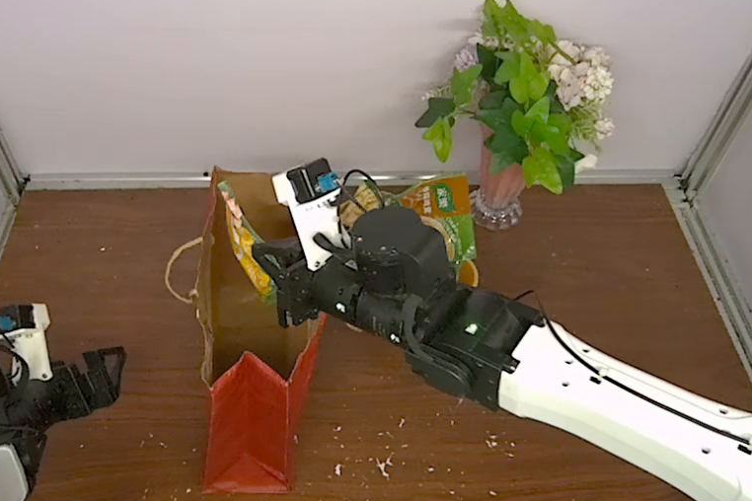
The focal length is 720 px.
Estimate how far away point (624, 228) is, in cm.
117.1
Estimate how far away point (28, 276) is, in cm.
112.7
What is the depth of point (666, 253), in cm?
115.0
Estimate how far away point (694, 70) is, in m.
1.105
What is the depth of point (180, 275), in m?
0.835
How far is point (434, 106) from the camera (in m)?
1.016
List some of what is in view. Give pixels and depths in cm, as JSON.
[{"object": "green plant in pink vase", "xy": [535, 96], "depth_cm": 90.3}]
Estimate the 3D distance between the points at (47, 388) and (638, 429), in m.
0.613
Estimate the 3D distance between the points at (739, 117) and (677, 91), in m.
0.104
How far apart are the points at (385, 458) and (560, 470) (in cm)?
22.4
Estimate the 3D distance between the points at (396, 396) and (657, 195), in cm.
61.4
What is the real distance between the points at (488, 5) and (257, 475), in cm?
70.2
